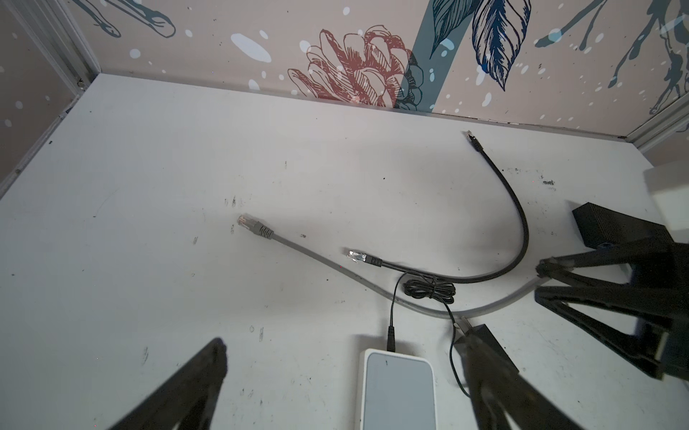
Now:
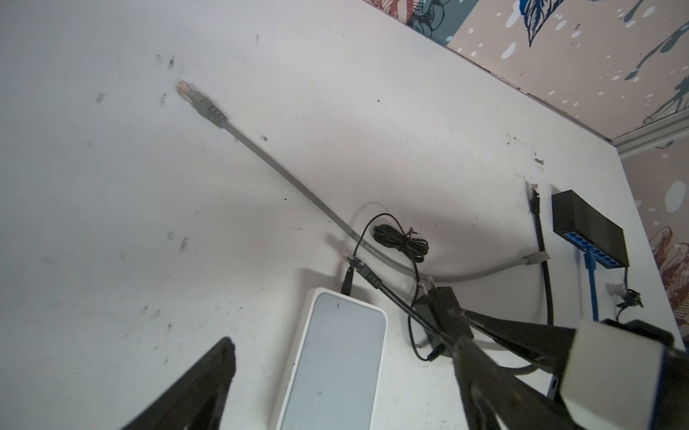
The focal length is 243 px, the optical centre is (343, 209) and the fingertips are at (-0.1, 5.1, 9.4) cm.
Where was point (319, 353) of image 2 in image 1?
[379, 407]
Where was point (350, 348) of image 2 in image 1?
[404, 399]
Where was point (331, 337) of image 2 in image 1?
[386, 392]
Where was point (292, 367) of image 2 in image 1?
[359, 423]
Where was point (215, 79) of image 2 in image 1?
[263, 203]
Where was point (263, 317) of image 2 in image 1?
[329, 383]
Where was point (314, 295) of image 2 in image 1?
[365, 357]
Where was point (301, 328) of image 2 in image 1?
[360, 387]
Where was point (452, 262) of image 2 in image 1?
[483, 298]
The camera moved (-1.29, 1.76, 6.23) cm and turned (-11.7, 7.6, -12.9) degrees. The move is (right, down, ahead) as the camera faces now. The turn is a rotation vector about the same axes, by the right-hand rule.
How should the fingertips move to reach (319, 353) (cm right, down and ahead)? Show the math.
In image 1: (379, 407)
Lens distortion: small, but non-square pixels can throw off triangulation
Depth ≈ 17.7 cm
Right of the camera ≈ -1.7 cm
Down from the camera ≈ 9.8 cm
From the fingertips = (right, down, depth) - fingertips = (-1.7, 9.8, 17.7) - (-0.1, 5.1, 9.4) = (-1.6, 4.7, 8.3) cm
Would the fingertips close on that exact spot? no
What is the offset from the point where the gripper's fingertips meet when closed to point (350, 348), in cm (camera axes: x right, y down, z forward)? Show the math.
In image 1: (404, 399)
Lens distortion: small, but non-square pixels can throw off triangulation
Depth ≈ 18.6 cm
Right of the camera ≈ 0.5 cm
Down from the camera ≈ 10.0 cm
From the fingertips = (right, down, depth) - fingertips = (0.5, 10.0, 18.6) - (-0.1, 5.1, 9.4) = (0.6, 4.9, 9.2) cm
Would the fingertips close on that exact spot? no
